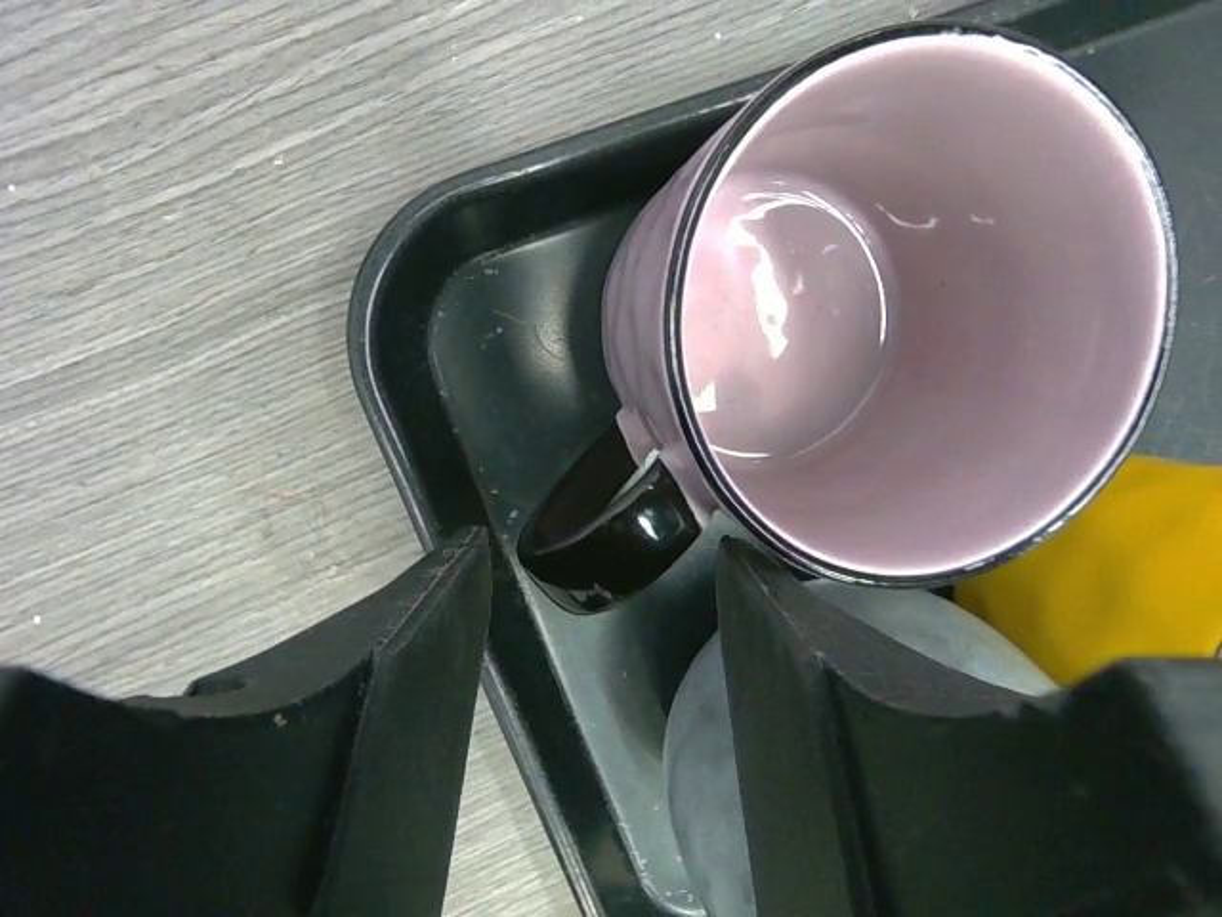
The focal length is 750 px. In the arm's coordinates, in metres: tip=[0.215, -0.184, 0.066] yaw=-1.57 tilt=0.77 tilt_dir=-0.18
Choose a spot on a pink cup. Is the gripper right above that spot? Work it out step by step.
Pink cup: at (888, 314)
Spot straight below the gripper: (600, 547)
Offset right in the image ≈ 0.074 m
Offset up in the image ≈ 0.049 m
Image right, in the arm's axes = (cos(yaw), sin(yaw)) = (cos(-1.57), sin(-1.57)) = (0.001, -1.000)
Image up, in the arm's axes = (-sin(yaw), cos(yaw)) = (1.000, 0.001)
Move = offset right × image right + offset up × image up = 0.074 × (0.001, -1.000) + 0.049 × (1.000, 0.001) = (0.049, -0.074) m
Target = tip + move = (0.215, -0.184) + (0.049, -0.074) = (0.264, -0.258) m
Length of the move = √(0.049² + (-0.074)²) = 0.089 m
Lined up (within 0.02 m)? 0.089 ≥ 0.02, so no
